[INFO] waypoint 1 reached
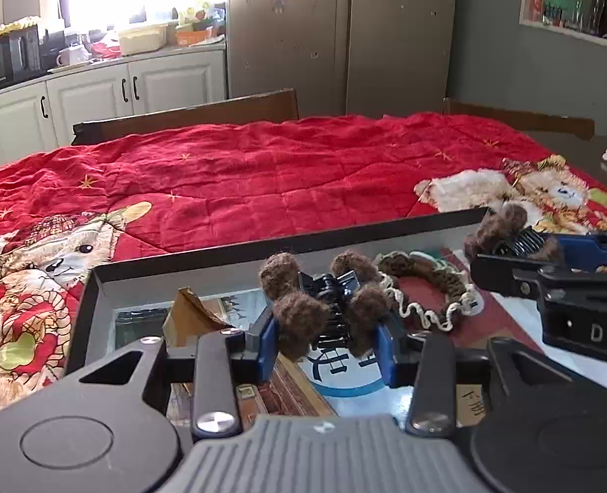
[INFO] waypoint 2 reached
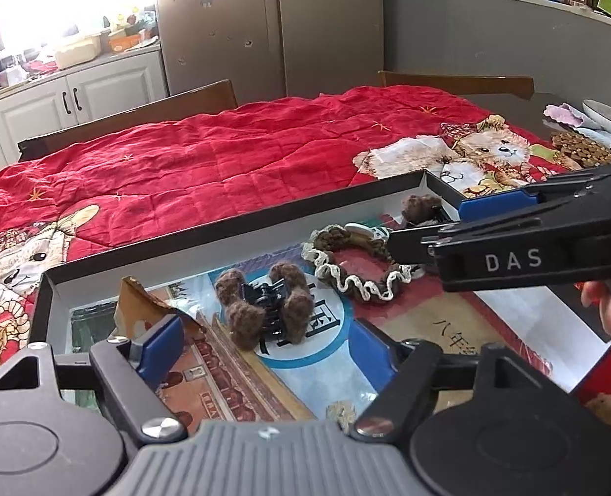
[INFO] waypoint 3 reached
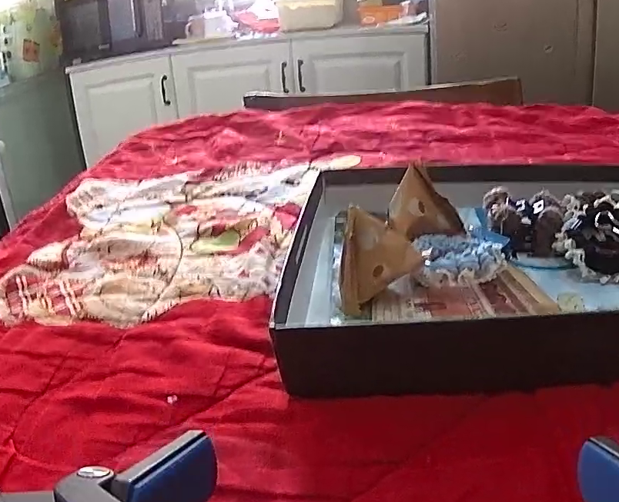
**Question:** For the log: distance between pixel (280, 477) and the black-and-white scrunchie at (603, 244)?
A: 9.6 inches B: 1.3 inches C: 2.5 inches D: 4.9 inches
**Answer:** A: 9.6 inches

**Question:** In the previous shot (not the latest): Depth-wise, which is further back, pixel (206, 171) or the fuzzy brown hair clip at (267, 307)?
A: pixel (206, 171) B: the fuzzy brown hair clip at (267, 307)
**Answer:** A: pixel (206, 171)

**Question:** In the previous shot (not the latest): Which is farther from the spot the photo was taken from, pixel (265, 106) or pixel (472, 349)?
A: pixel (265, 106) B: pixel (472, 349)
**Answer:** A: pixel (265, 106)

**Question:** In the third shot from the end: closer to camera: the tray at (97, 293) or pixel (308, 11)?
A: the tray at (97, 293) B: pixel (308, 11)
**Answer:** A: the tray at (97, 293)

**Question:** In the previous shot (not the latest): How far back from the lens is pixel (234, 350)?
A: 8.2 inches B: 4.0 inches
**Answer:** A: 8.2 inches

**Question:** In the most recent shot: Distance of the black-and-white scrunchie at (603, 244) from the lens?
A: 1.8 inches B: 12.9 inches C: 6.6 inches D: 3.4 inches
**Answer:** B: 12.9 inches

